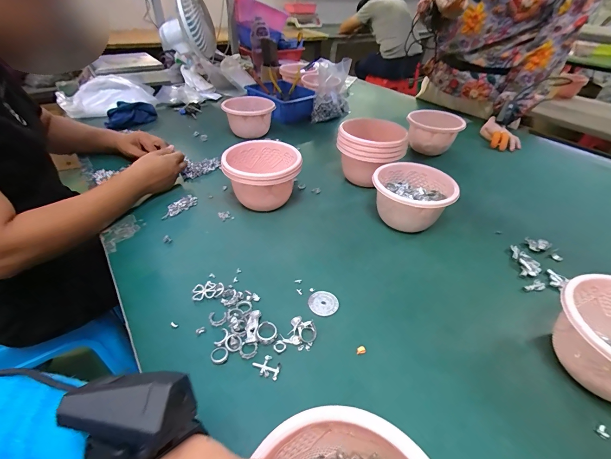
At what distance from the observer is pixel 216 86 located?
1.203 metres

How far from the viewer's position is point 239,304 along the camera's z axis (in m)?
0.425

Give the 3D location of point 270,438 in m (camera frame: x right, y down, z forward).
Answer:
(-0.026, 0.153, 0.221)

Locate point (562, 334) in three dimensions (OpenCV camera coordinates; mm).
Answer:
(310, 127, 365)

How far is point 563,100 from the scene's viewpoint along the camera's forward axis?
1.770 metres

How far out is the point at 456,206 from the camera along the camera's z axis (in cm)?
62.7

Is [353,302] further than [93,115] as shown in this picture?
No

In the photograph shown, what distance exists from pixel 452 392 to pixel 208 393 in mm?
275

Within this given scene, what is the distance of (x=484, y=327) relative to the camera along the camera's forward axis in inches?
16.21

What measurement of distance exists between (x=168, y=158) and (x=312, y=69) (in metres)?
0.813

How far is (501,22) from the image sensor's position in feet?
2.853

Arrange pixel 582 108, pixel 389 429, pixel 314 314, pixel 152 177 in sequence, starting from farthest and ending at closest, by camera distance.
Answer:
pixel 582 108 → pixel 152 177 → pixel 314 314 → pixel 389 429

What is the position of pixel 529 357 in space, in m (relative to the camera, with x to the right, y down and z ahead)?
(0.280, 0.160, 0.378)

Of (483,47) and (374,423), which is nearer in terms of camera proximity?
(374,423)

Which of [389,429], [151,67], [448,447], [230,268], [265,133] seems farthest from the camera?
[151,67]

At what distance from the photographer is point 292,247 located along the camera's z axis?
533mm

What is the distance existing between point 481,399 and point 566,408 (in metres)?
0.092

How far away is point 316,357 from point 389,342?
0.319 ft

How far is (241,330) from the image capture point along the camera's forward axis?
391 mm

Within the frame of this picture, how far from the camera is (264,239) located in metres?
0.541

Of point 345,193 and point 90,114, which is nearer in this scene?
point 345,193

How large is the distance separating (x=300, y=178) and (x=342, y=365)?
17.92 inches

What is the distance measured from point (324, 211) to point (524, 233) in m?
0.383
